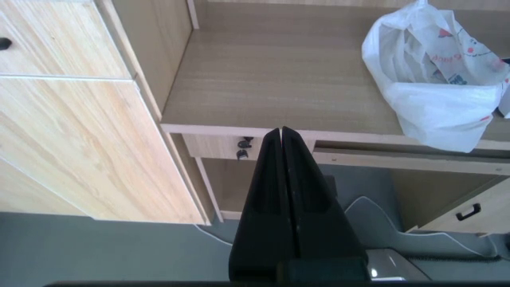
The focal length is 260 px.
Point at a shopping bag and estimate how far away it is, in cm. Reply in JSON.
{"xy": [435, 72], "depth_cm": 50.6}
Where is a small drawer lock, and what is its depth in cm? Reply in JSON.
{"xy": [244, 143], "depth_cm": 47.9}
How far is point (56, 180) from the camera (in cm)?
64.7
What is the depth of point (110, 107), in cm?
41.6
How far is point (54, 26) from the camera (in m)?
0.306
